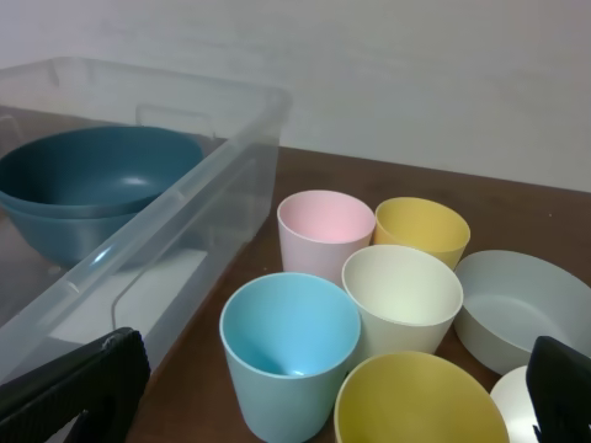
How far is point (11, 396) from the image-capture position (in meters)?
0.068

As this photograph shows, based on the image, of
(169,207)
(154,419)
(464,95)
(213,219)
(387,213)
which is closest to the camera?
(169,207)

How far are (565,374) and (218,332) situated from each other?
27.5 centimetres

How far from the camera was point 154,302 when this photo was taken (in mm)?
252

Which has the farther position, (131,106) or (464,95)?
(464,95)

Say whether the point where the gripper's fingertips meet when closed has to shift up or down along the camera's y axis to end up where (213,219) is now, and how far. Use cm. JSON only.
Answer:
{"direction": "up", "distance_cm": 3.6}

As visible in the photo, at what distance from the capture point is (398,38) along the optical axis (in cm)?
51.2

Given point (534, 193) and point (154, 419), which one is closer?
point (154, 419)

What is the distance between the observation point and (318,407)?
8.68 inches

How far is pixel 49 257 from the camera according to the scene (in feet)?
1.092

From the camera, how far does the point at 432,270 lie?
276mm

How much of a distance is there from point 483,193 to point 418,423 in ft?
1.341

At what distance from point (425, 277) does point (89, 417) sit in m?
0.241

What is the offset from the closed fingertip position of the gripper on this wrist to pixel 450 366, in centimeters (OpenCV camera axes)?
(7.0, 3.9, 10.1)

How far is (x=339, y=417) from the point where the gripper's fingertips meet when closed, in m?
0.094

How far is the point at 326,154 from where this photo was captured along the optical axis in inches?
24.32

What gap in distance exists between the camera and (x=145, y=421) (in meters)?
0.258

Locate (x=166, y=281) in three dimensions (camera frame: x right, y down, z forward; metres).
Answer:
(-0.080, 0.038, 0.260)

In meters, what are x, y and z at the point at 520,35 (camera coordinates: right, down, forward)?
(0.285, -0.237, 0.477)

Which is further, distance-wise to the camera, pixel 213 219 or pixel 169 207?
pixel 213 219

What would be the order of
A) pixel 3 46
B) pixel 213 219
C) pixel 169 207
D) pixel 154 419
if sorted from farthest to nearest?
1. pixel 3 46
2. pixel 213 219
3. pixel 154 419
4. pixel 169 207

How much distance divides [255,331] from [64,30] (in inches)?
22.69

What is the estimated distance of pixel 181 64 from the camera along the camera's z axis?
59.3 cm

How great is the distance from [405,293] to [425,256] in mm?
35

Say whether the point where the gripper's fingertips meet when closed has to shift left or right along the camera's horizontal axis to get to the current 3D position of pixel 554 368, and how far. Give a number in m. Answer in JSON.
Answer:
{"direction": "right", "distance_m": 0.046}

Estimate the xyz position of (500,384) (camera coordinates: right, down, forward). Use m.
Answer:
(0.123, 0.098, 0.228)

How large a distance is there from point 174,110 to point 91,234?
0.618 feet
